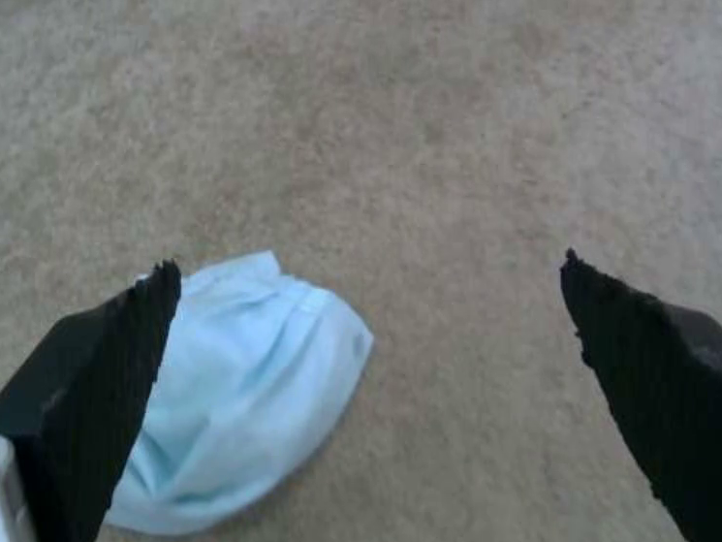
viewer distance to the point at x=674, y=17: 292 mm
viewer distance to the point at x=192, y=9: 317 mm
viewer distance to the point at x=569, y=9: 300 mm
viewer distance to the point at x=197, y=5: 318 mm
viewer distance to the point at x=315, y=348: 178 mm
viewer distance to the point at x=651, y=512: 172 mm
